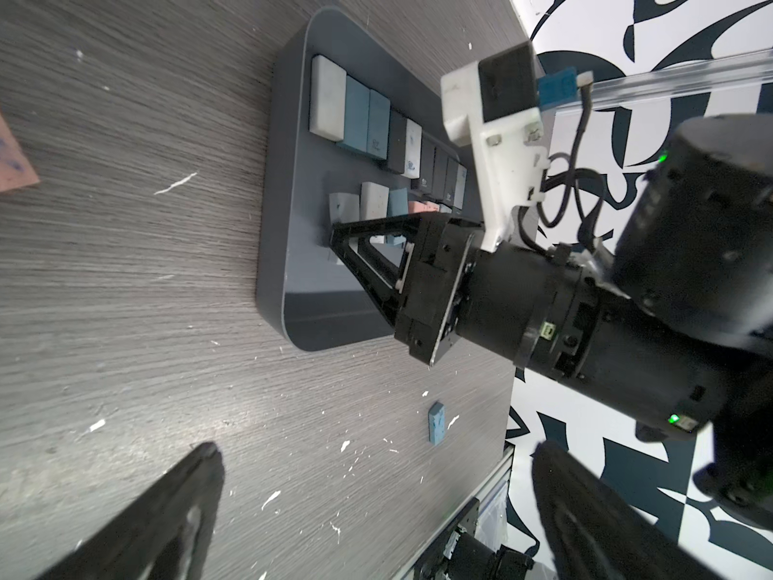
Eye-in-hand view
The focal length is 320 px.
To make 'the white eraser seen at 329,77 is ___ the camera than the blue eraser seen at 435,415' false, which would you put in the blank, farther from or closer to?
farther from

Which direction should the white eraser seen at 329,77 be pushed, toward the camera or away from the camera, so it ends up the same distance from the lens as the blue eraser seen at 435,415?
away from the camera

